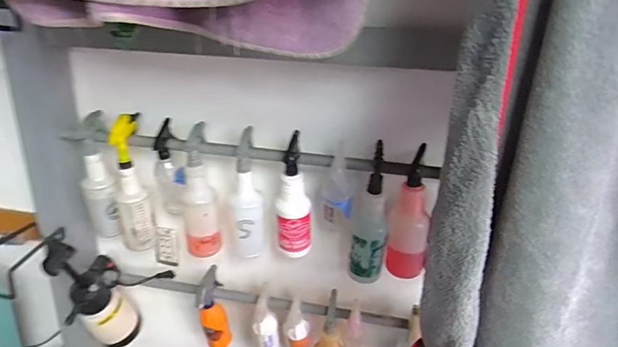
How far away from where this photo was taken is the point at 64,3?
520 mm

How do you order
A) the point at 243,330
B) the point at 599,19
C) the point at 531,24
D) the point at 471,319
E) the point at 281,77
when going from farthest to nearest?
1. the point at 243,330
2. the point at 281,77
3. the point at 471,319
4. the point at 531,24
5. the point at 599,19

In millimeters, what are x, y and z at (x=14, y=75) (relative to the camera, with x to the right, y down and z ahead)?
(-669, -224, 921)

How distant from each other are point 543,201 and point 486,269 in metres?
0.105

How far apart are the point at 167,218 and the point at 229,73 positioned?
0.430 m

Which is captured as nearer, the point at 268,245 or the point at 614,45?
the point at 614,45

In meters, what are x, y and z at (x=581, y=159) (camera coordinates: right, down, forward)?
(0.266, -0.013, 0.403)

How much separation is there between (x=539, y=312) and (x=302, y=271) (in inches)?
27.89

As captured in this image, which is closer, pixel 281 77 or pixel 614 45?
pixel 614 45

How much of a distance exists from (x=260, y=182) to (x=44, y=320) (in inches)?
35.65

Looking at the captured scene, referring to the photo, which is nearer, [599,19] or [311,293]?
[599,19]

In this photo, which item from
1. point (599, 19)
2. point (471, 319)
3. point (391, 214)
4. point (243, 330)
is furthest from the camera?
point (243, 330)

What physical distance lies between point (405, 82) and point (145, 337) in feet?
3.631

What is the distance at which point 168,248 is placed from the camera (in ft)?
3.764

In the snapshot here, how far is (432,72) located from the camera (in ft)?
2.562

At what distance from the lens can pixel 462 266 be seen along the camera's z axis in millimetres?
465

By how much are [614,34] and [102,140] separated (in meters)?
0.939

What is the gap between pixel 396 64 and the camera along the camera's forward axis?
84.4 centimetres

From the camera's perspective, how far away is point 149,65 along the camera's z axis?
1044 millimetres

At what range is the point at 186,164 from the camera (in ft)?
3.022

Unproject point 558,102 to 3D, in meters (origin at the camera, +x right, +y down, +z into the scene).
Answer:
(0.236, -0.067, 0.389)

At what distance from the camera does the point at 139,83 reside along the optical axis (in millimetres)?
1064

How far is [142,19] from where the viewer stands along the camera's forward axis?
1.698 ft
